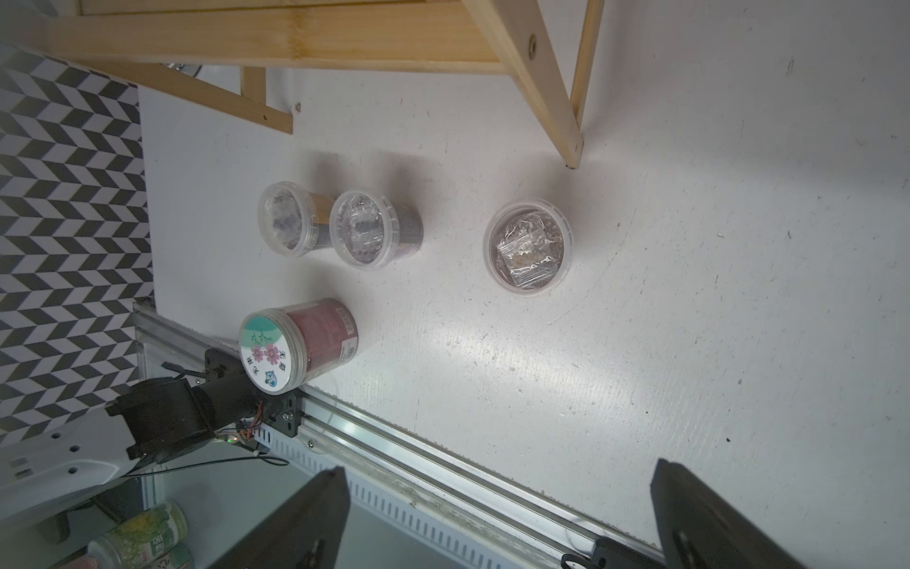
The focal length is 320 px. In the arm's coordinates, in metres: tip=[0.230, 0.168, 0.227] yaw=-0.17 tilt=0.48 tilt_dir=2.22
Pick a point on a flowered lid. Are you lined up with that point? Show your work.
Flowered lid: pixel (263, 342)
Going straight down, the gripper lands at: (565, 324)
Offset right in the image ≈ -0.284 m
Offset up in the image ≈ -0.023 m
Image right, in the arm's axes = (cos(yaw), sin(yaw)) = (cos(-0.17), sin(-0.17)) = (0.986, -0.169)
Image up, in the arm's axes = (-sin(yaw), cos(yaw)) = (0.169, 0.986)
Move = offset right × image right + offset up × image up = -0.284 × (0.986, -0.169) + (-0.023) × (0.169, 0.986) = (-0.284, 0.025) m
Target = tip + move = (0.230, 0.168) + (-0.284, 0.025) = (-0.054, 0.193) m
Distance to move = √((-0.284)² + 0.025²) = 0.285 m
Lined up (within 0.02 m)? 0.285 ≥ 0.02, so no
